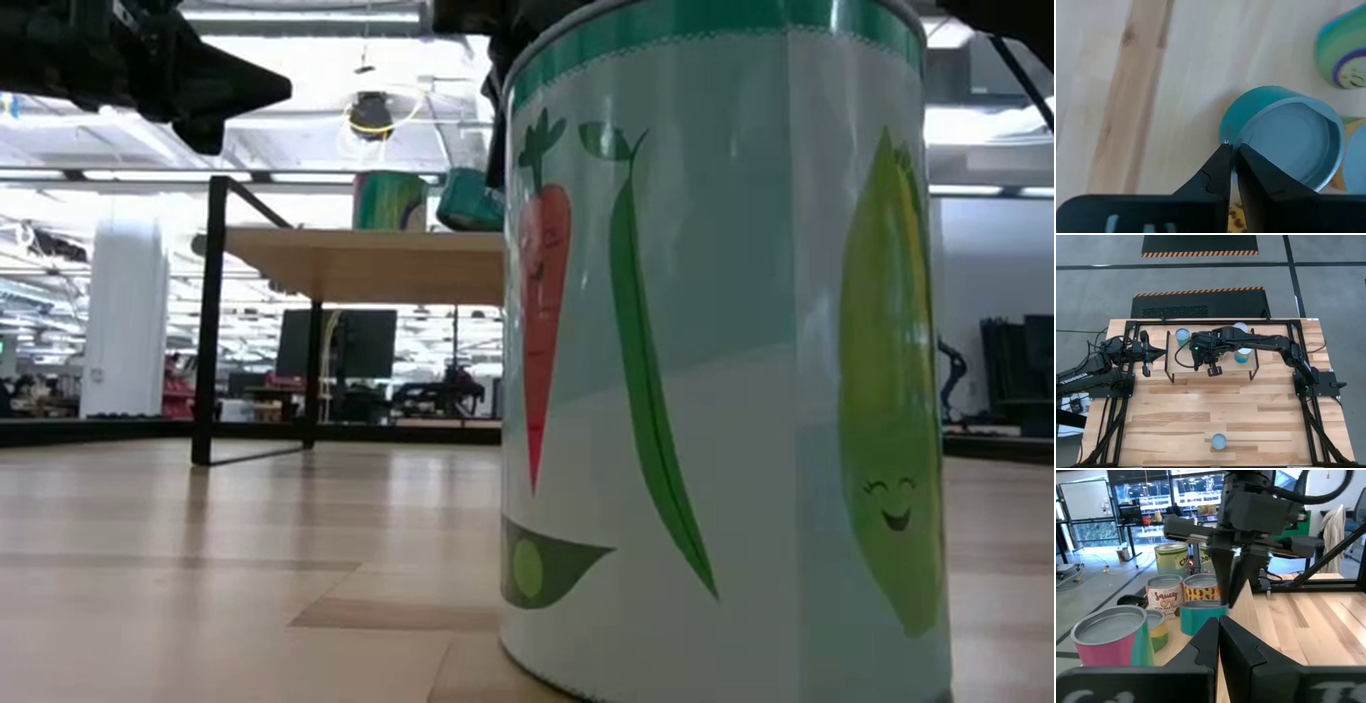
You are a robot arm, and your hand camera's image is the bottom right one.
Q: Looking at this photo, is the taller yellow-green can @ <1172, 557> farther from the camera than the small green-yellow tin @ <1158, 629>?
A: yes
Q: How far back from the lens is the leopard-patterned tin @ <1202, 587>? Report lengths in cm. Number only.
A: 31.1
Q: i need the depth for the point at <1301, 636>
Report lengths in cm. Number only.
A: 51.8
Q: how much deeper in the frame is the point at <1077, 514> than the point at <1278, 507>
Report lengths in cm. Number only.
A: 442.4
